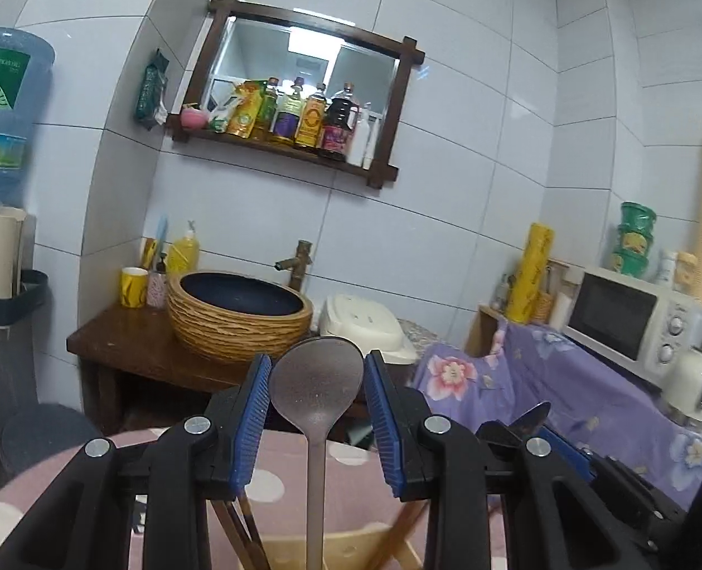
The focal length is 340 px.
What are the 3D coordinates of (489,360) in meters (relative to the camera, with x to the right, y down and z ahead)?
(0.463, 0.251, 1.052)

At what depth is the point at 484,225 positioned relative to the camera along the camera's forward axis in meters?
1.252

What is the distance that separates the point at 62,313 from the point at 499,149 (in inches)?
61.22

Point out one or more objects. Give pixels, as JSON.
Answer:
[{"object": "pink polka-dot desk", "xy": [16, 507]}]

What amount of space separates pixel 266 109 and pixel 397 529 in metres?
1.053

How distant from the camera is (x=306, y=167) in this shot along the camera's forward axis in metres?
1.064

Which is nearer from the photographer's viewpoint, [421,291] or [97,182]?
[97,182]

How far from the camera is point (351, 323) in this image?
71.8 cm

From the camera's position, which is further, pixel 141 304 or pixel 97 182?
pixel 141 304

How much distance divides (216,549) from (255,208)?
96.5cm

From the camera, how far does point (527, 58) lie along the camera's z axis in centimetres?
112.6

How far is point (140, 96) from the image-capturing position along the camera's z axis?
25.30 inches

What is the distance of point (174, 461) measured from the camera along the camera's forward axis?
61mm

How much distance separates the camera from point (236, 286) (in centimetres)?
98.9

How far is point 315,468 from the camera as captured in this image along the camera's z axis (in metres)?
0.109

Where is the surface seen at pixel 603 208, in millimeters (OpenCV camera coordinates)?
(919, -260, 963)

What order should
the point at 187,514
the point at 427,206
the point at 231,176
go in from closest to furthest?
1. the point at 187,514
2. the point at 231,176
3. the point at 427,206

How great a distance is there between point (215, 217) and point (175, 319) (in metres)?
0.438
